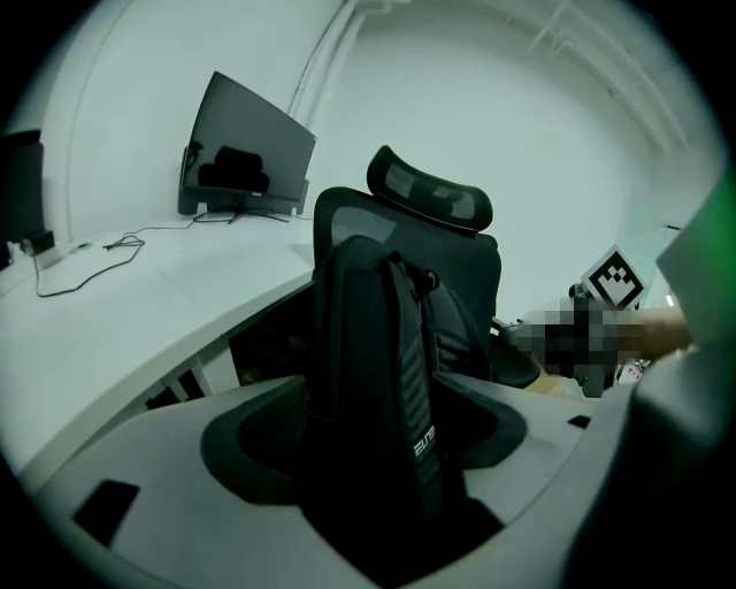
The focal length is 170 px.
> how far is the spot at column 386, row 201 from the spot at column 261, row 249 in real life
32.4 cm
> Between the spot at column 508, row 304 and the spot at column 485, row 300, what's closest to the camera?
the spot at column 485, row 300
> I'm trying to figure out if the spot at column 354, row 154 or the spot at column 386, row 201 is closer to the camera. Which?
the spot at column 386, row 201
